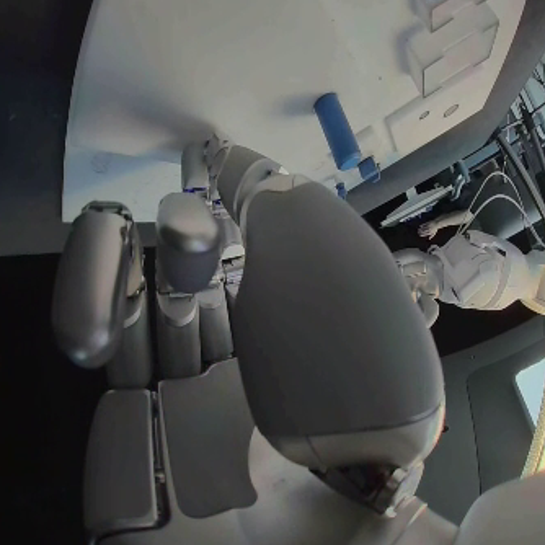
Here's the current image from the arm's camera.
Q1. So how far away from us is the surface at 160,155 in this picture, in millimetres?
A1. 121 millimetres

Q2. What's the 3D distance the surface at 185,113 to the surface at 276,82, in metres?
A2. 0.053 metres

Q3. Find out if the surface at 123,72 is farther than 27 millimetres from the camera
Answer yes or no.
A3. yes

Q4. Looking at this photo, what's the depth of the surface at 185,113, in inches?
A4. 4.0 inches

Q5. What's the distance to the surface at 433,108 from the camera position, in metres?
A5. 0.165 metres

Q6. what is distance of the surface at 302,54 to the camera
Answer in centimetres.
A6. 8.9 centimetres

